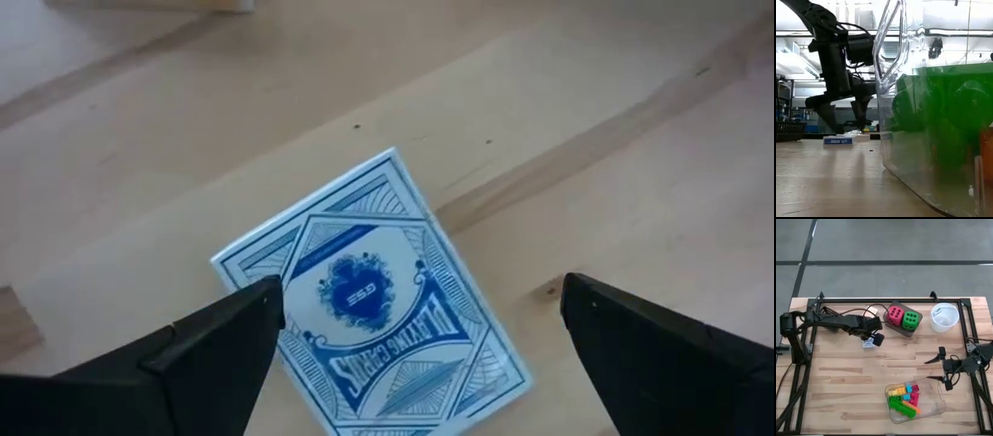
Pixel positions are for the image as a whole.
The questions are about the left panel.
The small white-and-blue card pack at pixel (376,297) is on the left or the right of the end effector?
Left.
